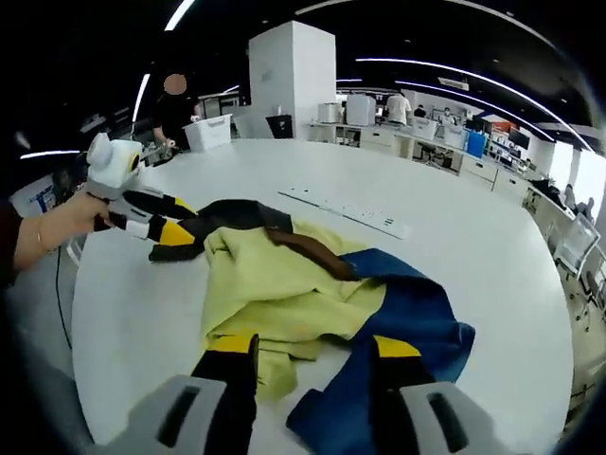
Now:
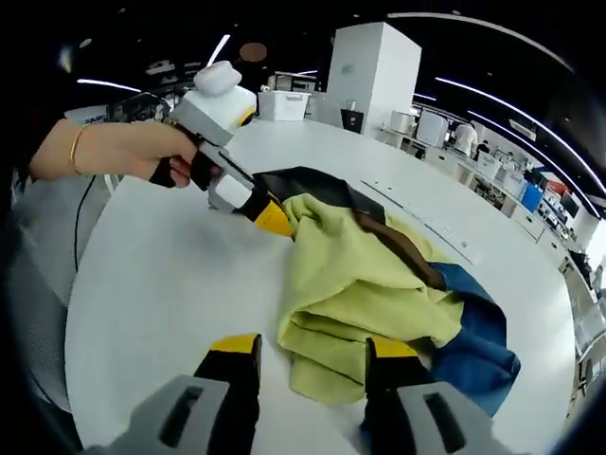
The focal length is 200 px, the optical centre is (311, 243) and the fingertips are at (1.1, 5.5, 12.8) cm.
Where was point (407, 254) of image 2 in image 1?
[316, 255]
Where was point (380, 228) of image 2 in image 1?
[289, 238]
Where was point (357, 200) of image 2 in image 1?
[267, 217]
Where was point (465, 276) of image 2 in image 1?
[382, 257]
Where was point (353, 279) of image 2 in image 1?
[246, 301]
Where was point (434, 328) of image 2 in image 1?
[336, 324]
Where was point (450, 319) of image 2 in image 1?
[359, 310]
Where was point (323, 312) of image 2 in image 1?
[229, 332]
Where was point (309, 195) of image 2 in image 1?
[223, 228]
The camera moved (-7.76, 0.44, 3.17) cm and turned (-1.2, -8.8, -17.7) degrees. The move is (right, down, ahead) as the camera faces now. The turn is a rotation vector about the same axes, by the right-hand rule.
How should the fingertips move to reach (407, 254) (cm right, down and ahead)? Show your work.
Match in image 1: (316, 255)
Lens distortion: too large to triangulate
Estimated depth ≈ 22.8 cm
Right of the camera ≈ 12.0 cm
Down from the camera ≈ 1.3 cm
From the fingertips = (right, down, depth) − fingertips = (12.0, 1.3, 22.8) − (1.1, 5.5, 12.8) = (10.9, -4.2, 10.0) cm
Would the fingertips close on that exact spot? no
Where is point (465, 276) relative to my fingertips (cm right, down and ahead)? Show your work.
Match in image 1: (382, 257)
Lens distortion: too large to triangulate
Estimated depth ≈ 19.1 cm
Right of the camera ≈ 19.1 cm
Down from the camera ≈ 4.0 cm
From the fingertips = (right, down, depth) − fingertips = (19.1, 4.0, 19.1) − (1.1, 5.5, 12.8) = (18.0, -1.5, 6.3) cm
Would the fingertips close on that exact spot? no
